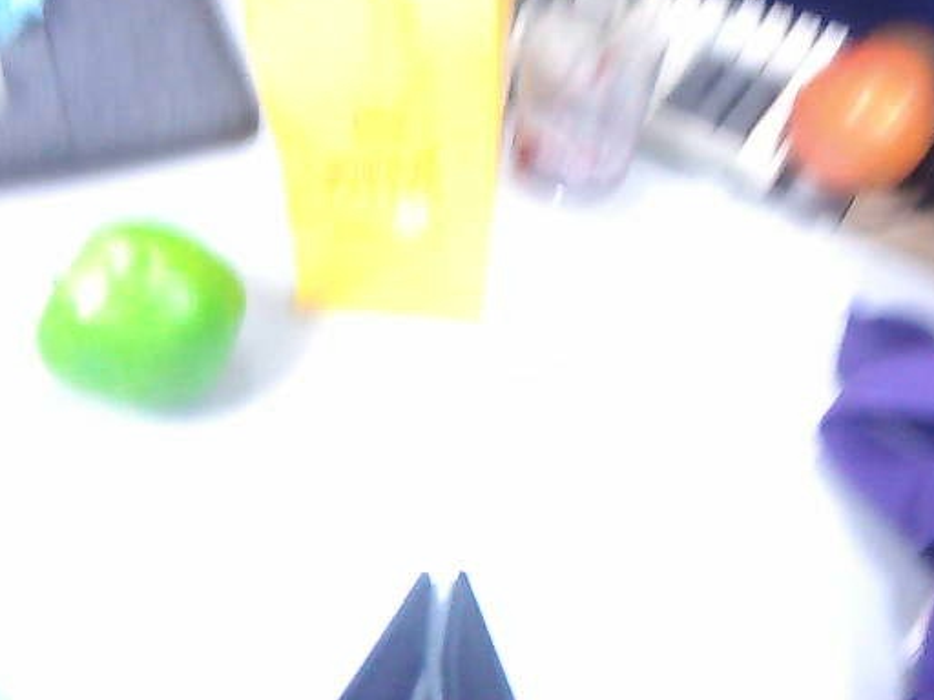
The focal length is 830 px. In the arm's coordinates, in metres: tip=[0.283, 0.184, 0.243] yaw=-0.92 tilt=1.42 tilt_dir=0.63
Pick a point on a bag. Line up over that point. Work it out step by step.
Bag: pixel (374, 46)
Where the gripper would land: below the picture
Gap right in the picture ≈ -0.042 m
Gap up in the picture ≈ 0.228 m
Picture right, in the arm's axes = (cos(yaw), sin(yaw)) = (cos(-0.92), sin(-0.92)) = (0.606, -0.796)
Picture up, in the arm's axes = (-sin(yaw), cos(yaw)) = (0.796, 0.606)
Move = gap right × picture right + gap up × picture up = -0.042 × (0.606, -0.796) + 0.228 × (0.796, 0.606) = (0.156, 0.172) m
Goal = tip + move = (0.283, 0.184) + (0.156, 0.172) = (0.439, 0.356) m
Distance to move = √(0.156² + 0.172²) = 0.232 m
Lined up before moving (within 0.02 m)? 0.232 ≥ 0.02, so no
